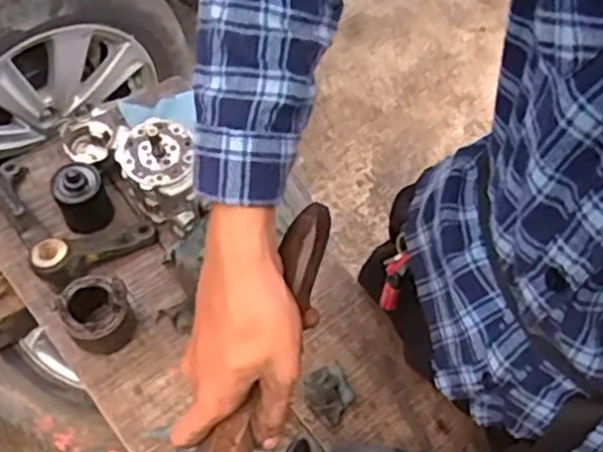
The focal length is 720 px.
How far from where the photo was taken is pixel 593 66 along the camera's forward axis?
28.0cm

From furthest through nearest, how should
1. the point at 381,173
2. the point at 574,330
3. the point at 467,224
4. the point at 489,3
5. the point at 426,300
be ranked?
the point at 489,3 > the point at 381,173 > the point at 426,300 > the point at 467,224 > the point at 574,330

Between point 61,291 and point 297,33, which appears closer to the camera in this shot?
point 297,33

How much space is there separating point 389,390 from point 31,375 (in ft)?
1.703

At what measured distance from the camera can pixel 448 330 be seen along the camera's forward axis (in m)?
0.513

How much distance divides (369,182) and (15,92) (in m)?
0.720

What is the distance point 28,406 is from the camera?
1.011 metres

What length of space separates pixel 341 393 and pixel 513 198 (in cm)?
53.0

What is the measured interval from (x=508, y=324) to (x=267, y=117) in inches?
7.99

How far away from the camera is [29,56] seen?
46.26 inches

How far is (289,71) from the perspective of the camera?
399 mm

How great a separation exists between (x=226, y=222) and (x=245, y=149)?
0.041 metres

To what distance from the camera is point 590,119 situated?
0.968 feet

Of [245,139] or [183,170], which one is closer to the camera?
[245,139]

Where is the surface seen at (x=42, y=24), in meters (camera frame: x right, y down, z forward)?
(-0.386, -0.300, 1.114)

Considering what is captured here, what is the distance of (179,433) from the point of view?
443 mm

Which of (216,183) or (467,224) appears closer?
(216,183)

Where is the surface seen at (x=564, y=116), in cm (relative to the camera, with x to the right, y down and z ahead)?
(11.2, -4.7, 30.1)

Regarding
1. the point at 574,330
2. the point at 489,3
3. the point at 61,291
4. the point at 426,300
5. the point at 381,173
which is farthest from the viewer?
the point at 489,3

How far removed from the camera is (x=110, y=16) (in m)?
1.209

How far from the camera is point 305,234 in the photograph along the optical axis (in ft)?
1.420

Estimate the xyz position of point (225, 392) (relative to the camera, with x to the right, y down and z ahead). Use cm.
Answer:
(-4.4, 9.7, 41.5)

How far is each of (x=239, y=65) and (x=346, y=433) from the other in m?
0.557
